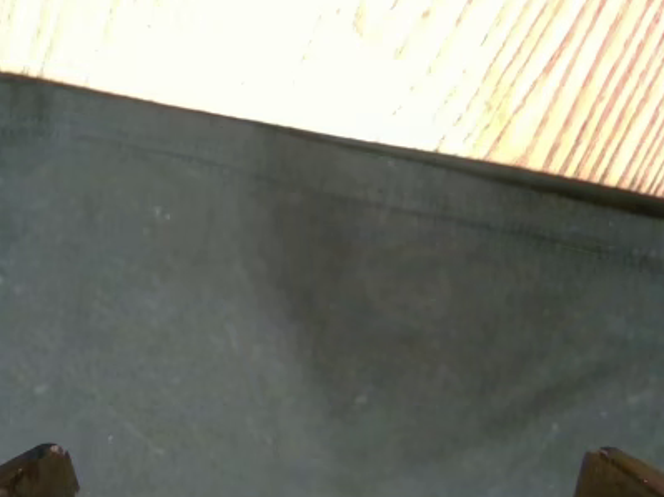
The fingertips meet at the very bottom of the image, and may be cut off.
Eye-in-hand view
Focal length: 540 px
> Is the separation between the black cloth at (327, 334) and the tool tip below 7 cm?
No
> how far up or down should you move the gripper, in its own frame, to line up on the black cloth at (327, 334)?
Down: 3.4 cm
